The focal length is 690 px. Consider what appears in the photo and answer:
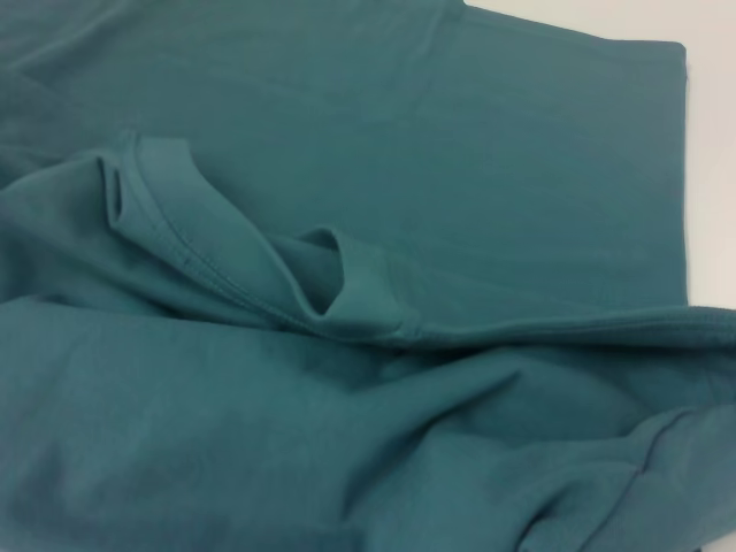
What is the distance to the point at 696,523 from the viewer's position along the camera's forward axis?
0.224m

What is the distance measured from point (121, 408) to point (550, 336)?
0.165 meters

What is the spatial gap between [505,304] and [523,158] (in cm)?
10.8

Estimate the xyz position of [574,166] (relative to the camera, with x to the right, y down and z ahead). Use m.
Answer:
(0.109, -0.061, 0.382)

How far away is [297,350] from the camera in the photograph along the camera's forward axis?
0.273 m

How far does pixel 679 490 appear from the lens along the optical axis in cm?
22.8

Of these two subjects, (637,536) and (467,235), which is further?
(467,235)

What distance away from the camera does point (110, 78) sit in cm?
39.0

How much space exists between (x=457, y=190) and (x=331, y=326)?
11.9 cm

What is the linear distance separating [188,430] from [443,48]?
0.316m

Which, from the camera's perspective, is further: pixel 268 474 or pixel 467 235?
pixel 467 235

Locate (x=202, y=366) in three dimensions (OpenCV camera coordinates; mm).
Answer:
(-64, 33, 260)

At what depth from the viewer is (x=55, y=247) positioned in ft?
0.957

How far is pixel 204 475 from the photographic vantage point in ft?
0.769

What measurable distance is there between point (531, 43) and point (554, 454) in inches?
12.83

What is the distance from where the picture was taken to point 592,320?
28.3 centimetres

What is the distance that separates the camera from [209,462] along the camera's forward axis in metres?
0.236

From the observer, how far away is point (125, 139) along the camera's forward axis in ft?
1.147

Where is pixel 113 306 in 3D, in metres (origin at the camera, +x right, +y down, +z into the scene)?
(-0.105, 0.011, 0.281)

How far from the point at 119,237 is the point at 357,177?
12.1cm
